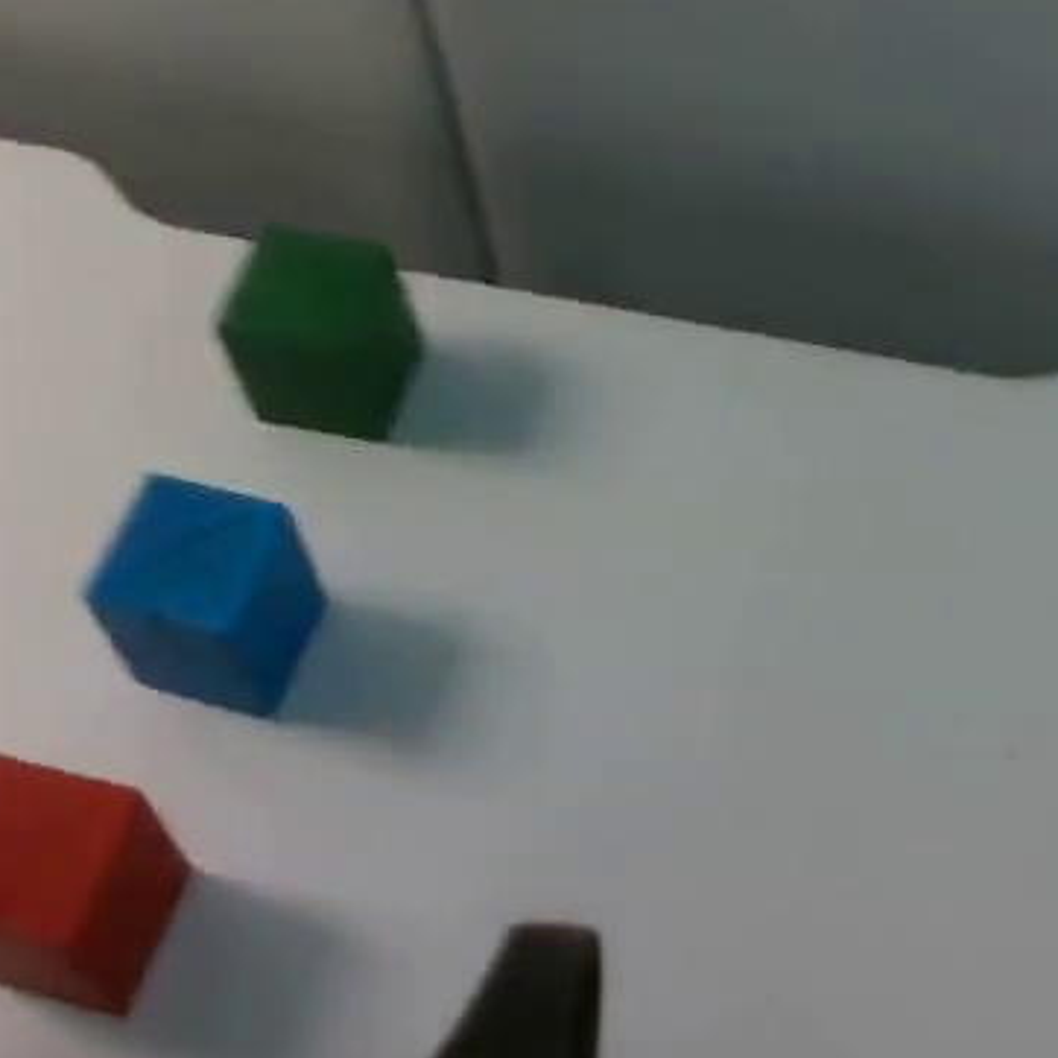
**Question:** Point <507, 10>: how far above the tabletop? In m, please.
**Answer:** Its height is 0.08 metres.

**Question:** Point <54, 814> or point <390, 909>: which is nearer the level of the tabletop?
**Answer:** It's point <390, 909>.

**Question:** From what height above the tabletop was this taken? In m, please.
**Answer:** The camera is at 0.49 metres.

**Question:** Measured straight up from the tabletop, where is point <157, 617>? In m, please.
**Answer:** It's 0.05 metres up.

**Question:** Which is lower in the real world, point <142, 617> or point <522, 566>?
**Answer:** Point <522, 566> is lower.

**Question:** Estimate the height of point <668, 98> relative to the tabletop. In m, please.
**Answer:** Its height is 0.05 metres.

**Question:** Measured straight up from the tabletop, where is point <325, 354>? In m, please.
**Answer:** It's 0.05 metres up.

